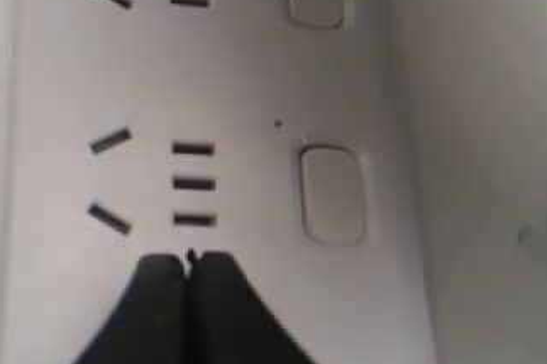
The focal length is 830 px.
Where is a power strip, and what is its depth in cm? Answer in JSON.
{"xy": [207, 102], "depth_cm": 14.7}
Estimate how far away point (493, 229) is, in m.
0.176
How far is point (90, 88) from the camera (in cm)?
14.6
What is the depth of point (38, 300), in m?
0.131
